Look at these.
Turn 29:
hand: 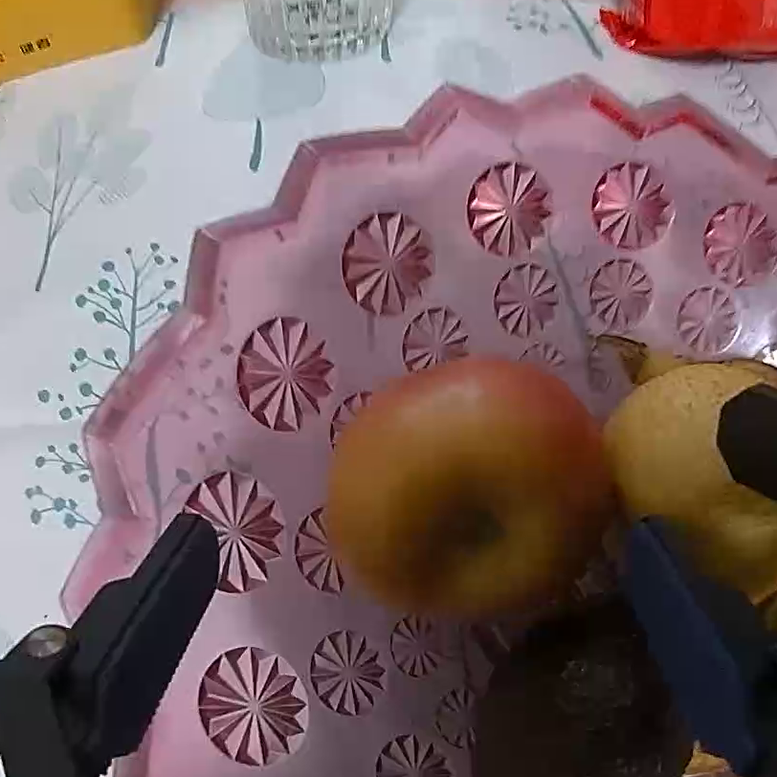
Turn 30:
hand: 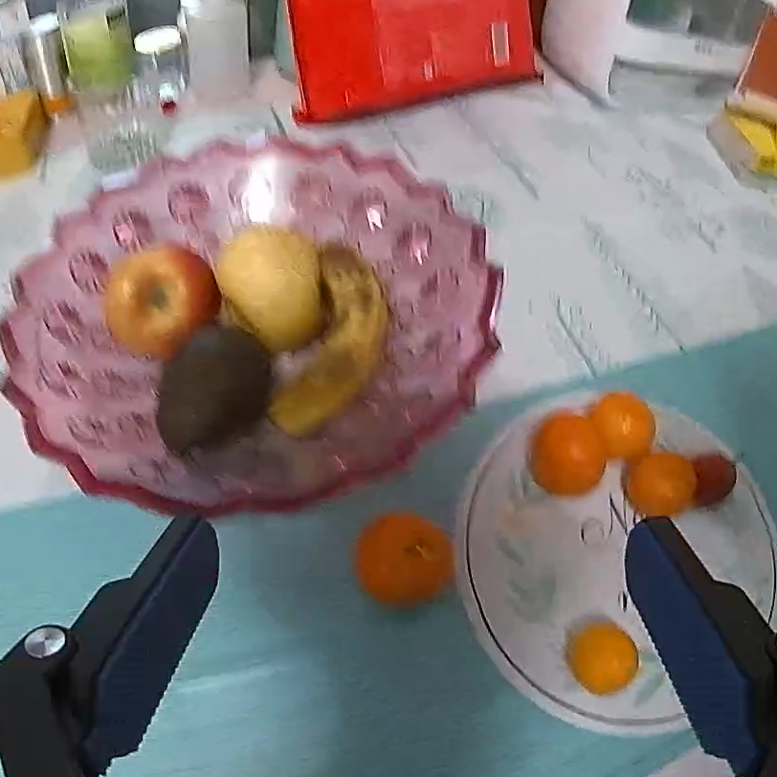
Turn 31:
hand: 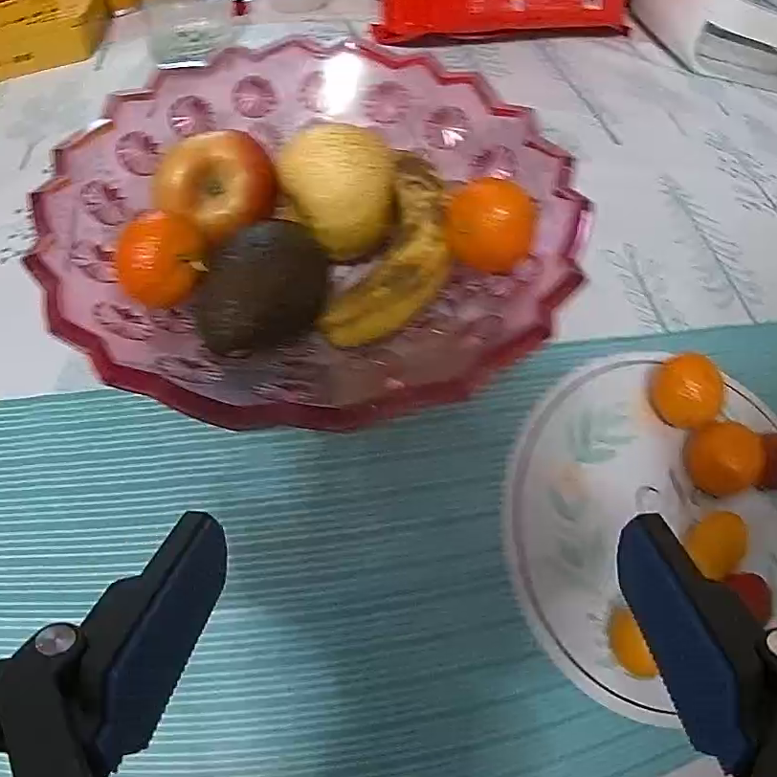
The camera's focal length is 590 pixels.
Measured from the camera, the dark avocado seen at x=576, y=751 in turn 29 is 104 mm away.
